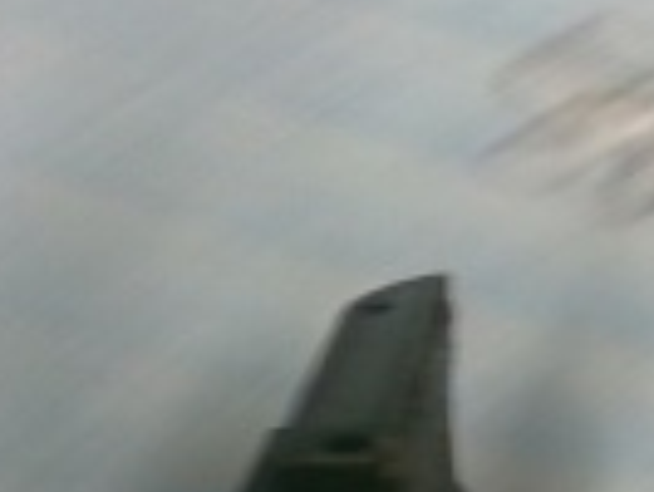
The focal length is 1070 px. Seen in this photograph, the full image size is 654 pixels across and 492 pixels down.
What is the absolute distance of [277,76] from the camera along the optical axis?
15.9 centimetres

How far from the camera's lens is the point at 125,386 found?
15.1 cm

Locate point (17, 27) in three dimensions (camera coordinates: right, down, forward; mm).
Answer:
(-41, -30, 160)

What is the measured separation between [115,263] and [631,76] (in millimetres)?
79

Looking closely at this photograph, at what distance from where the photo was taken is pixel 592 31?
15.9 cm

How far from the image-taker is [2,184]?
6.15 inches

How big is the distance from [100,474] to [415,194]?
0.058 meters

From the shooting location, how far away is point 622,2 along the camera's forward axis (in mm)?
160

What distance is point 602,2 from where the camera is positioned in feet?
0.526

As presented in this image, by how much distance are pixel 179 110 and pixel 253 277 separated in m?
0.026

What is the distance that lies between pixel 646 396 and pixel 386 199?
4.7 centimetres

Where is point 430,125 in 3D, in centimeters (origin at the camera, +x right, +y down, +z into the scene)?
(1.5, -1.7, 15.7)

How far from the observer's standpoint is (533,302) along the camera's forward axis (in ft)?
0.497

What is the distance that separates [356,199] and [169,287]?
0.028 m

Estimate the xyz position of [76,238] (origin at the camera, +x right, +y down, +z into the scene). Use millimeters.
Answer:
(-33, -1, 155)

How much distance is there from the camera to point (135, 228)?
155 mm

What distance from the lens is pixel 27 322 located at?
15.3cm

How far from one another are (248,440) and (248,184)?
36 millimetres
